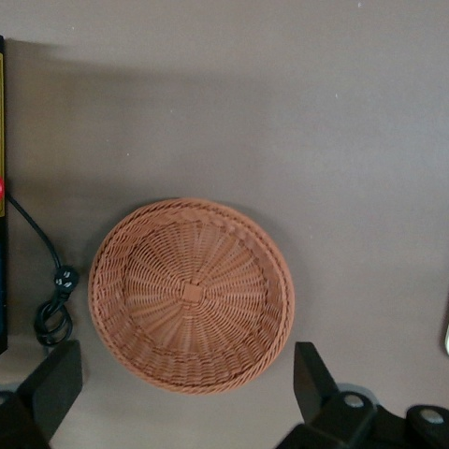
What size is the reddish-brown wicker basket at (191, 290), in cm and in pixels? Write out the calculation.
Real size ~ 29.0 cm
Opposite edges: (119, 223), (265, 369)
Size in the image = sqrt((265 - 119)**2 + (369 - 223)**2) = 206 px
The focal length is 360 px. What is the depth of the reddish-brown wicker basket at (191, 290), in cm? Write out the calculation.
Distance from the camera = focal length * real size / size in the image = 360 * 29.0 / 206 = 50.7 cm
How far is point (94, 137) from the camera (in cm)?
52.6
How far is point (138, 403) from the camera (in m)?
0.614
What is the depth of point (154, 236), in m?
0.533
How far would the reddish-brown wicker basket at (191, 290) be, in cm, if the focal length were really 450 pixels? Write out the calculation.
Distance from the camera = focal length * real size / size in the image = 450 * 29.0 / 206 = 63.3 cm
